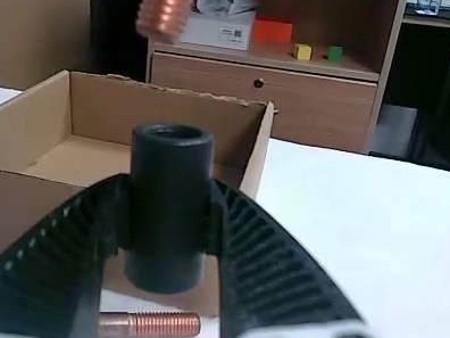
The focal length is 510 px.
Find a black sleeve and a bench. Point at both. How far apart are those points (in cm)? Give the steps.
Black sleeve: pixel (171, 155), depth ≈ 11.8 cm
Bench: pixel (400, 240), depth ≈ 30.9 cm
Difference in the image plane ≈ 14.9 cm
Depth difference = 30.9 − 11.8 = 19.1 cm
Straight-line distance = √(difference in the image plane² + depth difference²) = √(14.9² + 19.1²) = 24.2 cm
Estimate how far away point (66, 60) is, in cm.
143.8
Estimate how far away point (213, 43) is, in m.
1.222
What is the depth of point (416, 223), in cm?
33.0
